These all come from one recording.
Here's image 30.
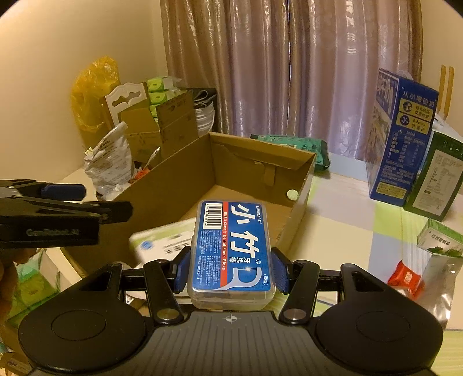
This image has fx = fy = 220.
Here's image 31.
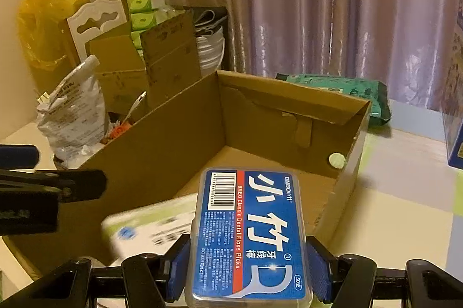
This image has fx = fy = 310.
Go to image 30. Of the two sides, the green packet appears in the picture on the right.
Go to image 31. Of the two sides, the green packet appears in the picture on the right.
